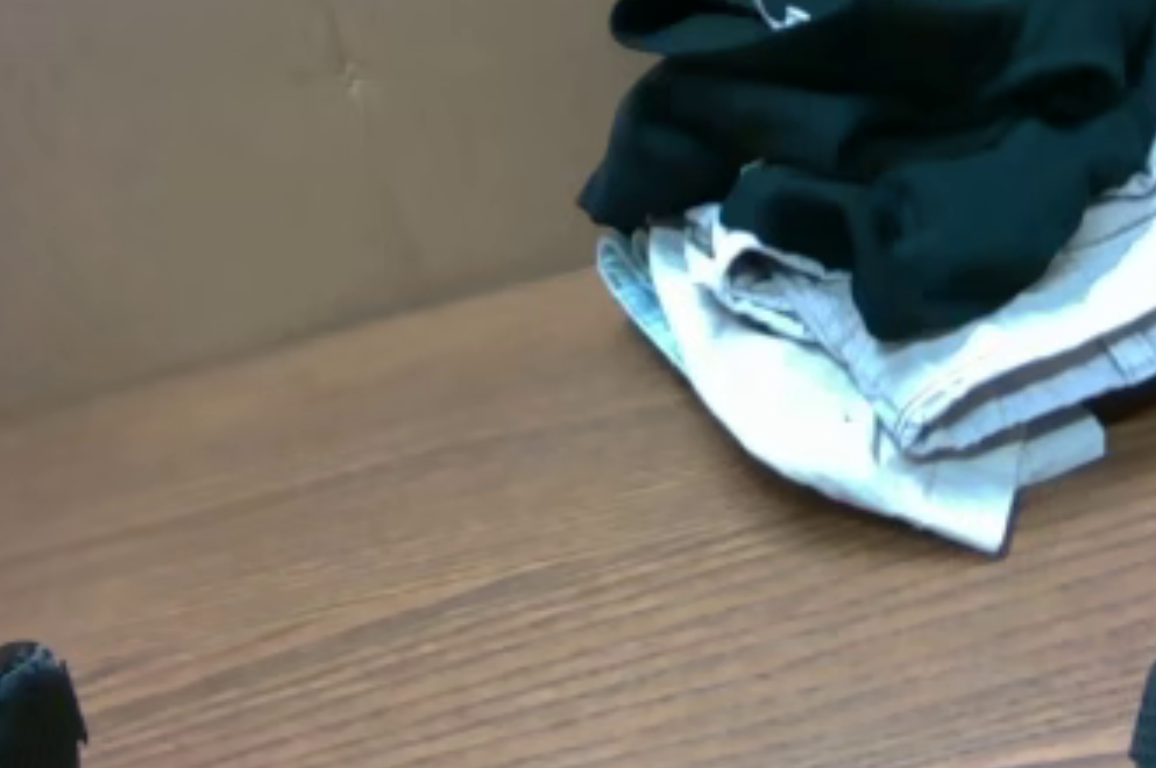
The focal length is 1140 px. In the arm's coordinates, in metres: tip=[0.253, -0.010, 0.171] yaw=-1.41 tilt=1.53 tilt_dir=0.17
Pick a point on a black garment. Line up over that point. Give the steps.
Black garment: at (937, 71)
Going straight down, the gripper lands: below the image
Error right in the image ≈ 0.101 m
Error up in the image ≈ 0.311 m
Image right, in the arm's axes = (cos(yaw), sin(yaw)) = (cos(-1.41), sin(-1.41)) = (0.160, -0.987)
Image up, in the arm's axes = (-sin(yaw), cos(yaw)) = (0.987, 0.160)
Move = error right × image right + error up × image up = 0.101 × (0.160, -0.987) + 0.311 × (0.987, 0.160) = (0.323, -0.050) m
New position = tip + move = (0.253, -0.010) + (0.323, -0.050) = (0.576, -0.060) m
Distance to move = √(0.323² + (-0.050)²) = 0.327 m
Lined up before moving (within 0.02 m)? 0.327 ≥ 0.02, so no
